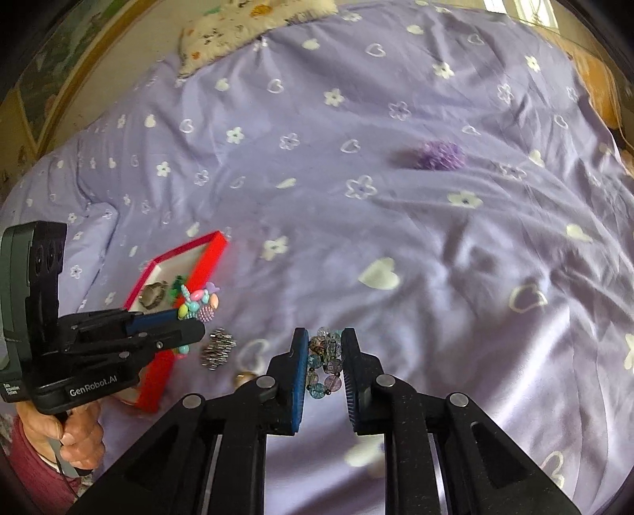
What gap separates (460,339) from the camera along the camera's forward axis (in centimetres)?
15.0

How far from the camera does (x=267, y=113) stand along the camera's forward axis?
1.518 feet

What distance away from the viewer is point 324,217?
1.005 ft

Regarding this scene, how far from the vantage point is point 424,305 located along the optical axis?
182 millimetres

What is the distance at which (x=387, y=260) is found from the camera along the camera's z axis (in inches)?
9.00

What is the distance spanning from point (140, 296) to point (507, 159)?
703mm

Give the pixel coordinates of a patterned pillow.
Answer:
(246, 28)

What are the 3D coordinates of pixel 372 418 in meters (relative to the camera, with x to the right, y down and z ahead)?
(0.015, 0.045, 0.065)

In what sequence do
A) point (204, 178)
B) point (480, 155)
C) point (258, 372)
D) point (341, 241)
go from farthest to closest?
1. point (204, 178)
2. point (480, 155)
3. point (341, 241)
4. point (258, 372)

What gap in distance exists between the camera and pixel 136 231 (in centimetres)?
56.7

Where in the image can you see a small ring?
[243, 379]

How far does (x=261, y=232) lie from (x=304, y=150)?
0.749 ft

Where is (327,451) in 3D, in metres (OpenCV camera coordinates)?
(0.003, 0.112, 0.122)

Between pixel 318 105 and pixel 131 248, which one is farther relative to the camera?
pixel 131 248

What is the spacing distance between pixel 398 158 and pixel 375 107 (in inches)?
6.29

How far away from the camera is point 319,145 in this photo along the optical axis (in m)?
0.445

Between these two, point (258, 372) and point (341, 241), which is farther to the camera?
point (341, 241)

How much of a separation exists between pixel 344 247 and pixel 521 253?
185 mm

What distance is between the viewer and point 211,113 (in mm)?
456
